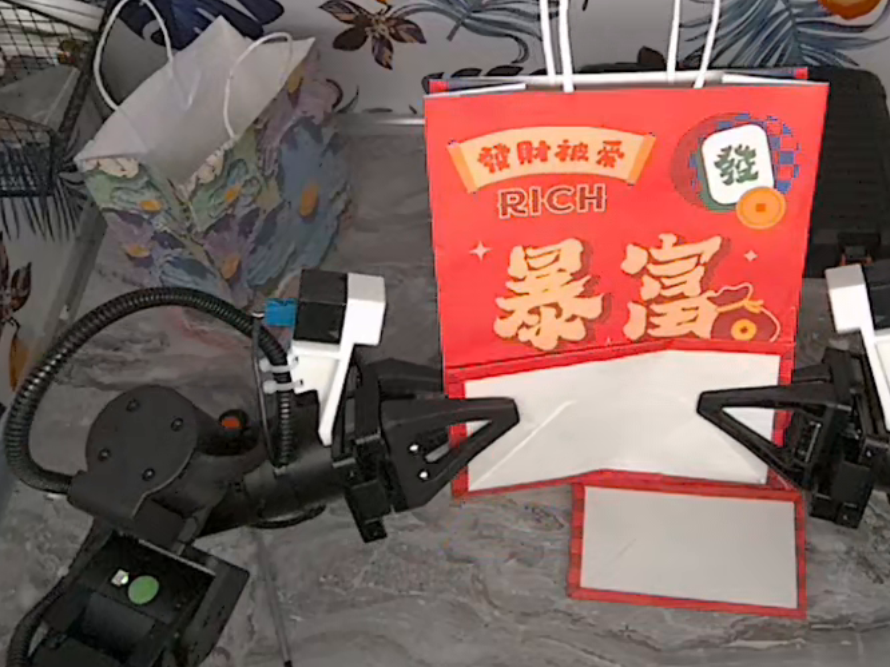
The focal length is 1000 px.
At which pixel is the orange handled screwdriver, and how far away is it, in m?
(263, 551), 0.906 m
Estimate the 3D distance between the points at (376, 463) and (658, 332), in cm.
17.9
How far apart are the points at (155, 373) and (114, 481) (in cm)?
56.8
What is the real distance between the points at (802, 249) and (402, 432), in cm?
24.5
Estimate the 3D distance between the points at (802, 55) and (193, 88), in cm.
70.0
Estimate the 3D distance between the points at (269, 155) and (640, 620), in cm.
53.6
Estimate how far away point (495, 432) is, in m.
0.577
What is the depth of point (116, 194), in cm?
87.4
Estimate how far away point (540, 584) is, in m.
0.888
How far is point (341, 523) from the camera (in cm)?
92.0
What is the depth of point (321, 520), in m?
0.923
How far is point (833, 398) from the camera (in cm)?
57.4
